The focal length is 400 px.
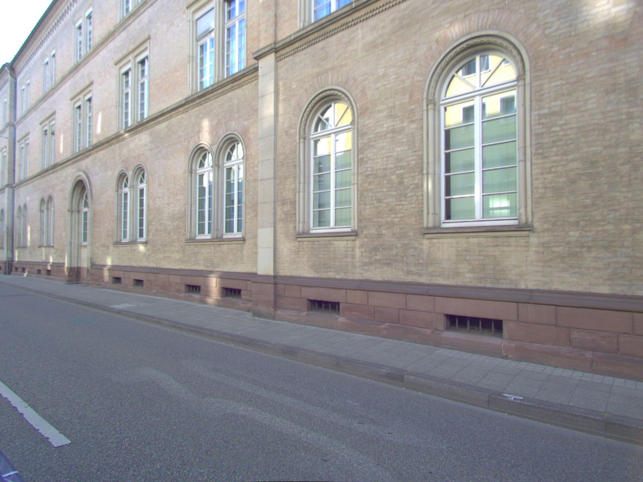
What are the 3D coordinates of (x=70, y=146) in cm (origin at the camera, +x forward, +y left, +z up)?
(1882, 1224, 447)

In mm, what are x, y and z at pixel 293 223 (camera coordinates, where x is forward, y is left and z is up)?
(8523, 617, 351)

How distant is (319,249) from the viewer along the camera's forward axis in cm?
799

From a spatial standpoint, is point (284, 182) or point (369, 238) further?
point (284, 182)

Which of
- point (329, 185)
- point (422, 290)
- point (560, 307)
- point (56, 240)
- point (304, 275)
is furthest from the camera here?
point (56, 240)

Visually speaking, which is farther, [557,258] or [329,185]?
[329,185]

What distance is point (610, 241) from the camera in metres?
5.07

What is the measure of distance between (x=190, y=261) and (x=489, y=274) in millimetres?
8459

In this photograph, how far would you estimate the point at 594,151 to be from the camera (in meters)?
5.17

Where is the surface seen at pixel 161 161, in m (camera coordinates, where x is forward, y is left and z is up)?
(12.90, 5.27, 2.54)

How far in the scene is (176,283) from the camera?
11955 millimetres

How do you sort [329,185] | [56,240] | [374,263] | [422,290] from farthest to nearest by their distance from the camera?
[56,240]
[329,185]
[374,263]
[422,290]

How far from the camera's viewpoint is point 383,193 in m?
7.07

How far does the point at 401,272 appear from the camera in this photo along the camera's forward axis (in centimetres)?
685

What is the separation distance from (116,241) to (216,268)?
22.5ft

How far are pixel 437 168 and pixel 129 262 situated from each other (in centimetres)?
1195

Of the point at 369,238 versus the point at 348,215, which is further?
the point at 348,215

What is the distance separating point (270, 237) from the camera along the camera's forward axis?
884cm

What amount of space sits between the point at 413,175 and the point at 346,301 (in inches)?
98.4

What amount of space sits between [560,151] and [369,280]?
3.41 metres

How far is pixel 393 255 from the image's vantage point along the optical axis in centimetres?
695

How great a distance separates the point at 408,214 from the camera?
6.79 metres

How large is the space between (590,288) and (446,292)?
70.4 inches
